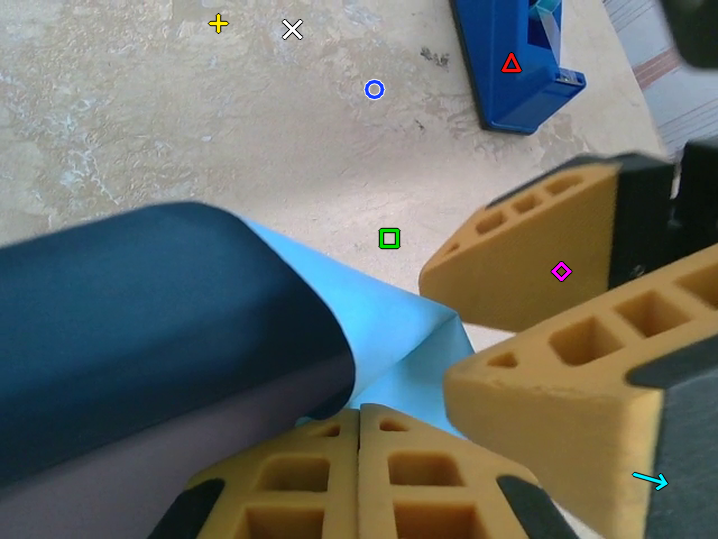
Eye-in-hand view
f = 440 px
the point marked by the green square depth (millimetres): 298
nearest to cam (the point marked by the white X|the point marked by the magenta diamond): point marked by the magenta diamond
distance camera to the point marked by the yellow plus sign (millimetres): 278
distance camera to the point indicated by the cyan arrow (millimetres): 67
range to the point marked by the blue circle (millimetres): 325
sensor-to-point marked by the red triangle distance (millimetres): 341
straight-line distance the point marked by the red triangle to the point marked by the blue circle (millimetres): 113
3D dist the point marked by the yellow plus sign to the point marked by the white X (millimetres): 52
